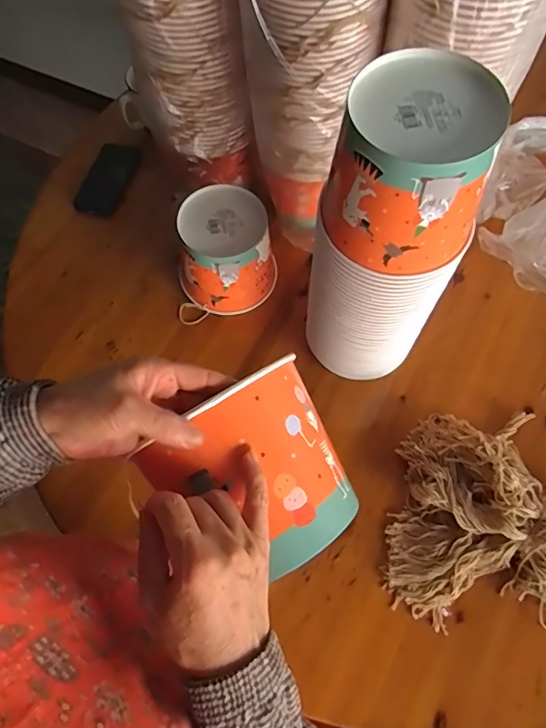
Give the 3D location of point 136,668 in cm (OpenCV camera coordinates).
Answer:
(-8.2, 18.3, 29.3)

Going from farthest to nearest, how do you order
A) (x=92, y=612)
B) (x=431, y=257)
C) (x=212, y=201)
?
1. (x=212, y=201)
2. (x=431, y=257)
3. (x=92, y=612)

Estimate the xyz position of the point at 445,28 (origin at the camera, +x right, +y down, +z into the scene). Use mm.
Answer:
(178, -346, 502)

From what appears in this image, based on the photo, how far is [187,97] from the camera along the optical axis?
2.189 feet

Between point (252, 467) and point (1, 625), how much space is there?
0.534 ft

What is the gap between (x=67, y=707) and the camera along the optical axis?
0.236m

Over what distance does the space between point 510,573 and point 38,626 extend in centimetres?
57.5

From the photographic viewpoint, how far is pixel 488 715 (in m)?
0.572

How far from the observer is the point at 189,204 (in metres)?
0.713

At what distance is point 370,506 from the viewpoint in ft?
2.201

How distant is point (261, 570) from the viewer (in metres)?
0.306

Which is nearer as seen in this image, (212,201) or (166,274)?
(212,201)

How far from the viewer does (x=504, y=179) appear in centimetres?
82.8

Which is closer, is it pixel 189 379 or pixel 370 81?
pixel 189 379

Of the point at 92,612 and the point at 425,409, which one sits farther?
the point at 425,409

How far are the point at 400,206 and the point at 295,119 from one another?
29.6 cm

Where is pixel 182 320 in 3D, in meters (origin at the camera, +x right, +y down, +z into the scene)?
(-0.148, -0.071, 0.795)

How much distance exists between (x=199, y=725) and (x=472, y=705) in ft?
1.506

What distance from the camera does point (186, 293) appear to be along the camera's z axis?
2.642 ft

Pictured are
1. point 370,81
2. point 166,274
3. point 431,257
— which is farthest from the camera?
point 166,274

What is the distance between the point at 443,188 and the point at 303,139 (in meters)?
0.328

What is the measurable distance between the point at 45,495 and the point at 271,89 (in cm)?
63.2

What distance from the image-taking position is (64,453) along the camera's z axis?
32.9 cm
